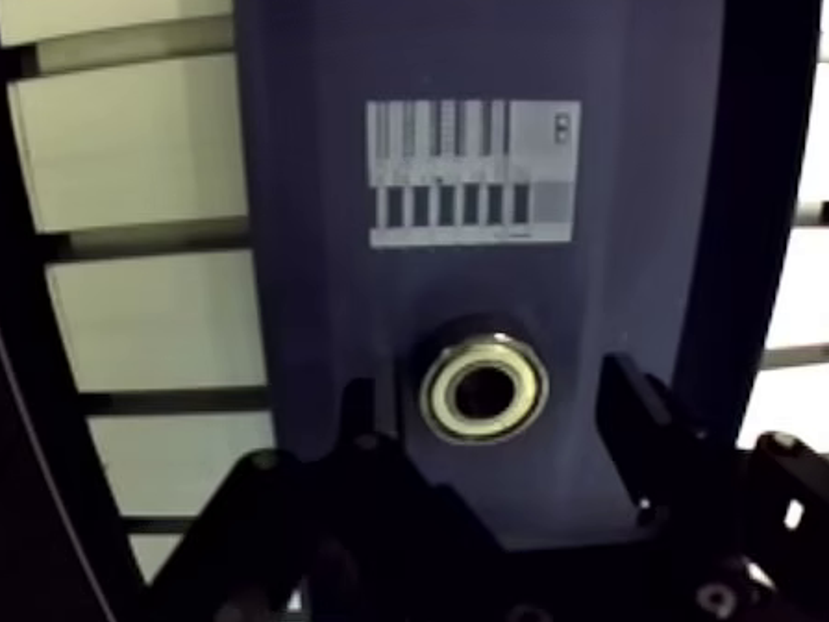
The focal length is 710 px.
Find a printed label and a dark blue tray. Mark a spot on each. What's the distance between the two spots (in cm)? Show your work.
Printed label: at (472, 173), depth ≈ 16.3 cm
Dark blue tray: at (319, 160), depth ≈ 15.9 cm
Difference in the image plane ≈ 3.6 cm
Depth difference = 16.3 - 15.9 = 0.4 cm
Straight-line distance = √(difference in the image plane² + depth difference²) = √(3.6² + 0.4²) = 3.6 cm
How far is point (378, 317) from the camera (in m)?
0.18
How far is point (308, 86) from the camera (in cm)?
15.1
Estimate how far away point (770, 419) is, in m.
0.22
